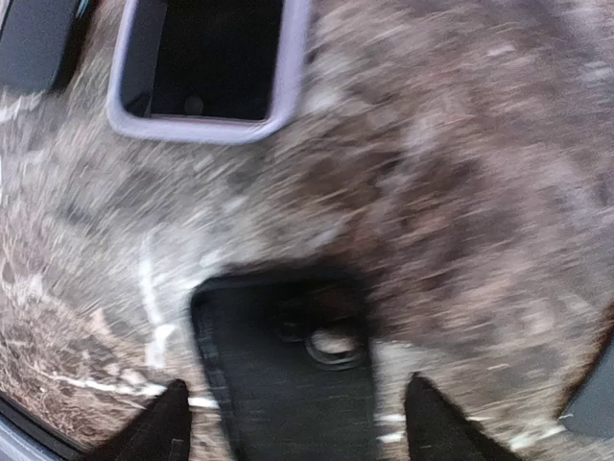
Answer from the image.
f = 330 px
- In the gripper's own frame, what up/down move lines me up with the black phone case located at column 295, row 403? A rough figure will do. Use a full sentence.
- The up/down offset of the black phone case located at column 295, row 403 from the tool axis, in the tool frame, is 4 centimeters down.
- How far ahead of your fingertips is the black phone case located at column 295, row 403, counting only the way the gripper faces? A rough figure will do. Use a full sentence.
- The along-axis distance from the fingertips to the black phone case located at column 295, row 403 works out to 3 centimeters.
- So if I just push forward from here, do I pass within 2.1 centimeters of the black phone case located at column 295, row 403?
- No
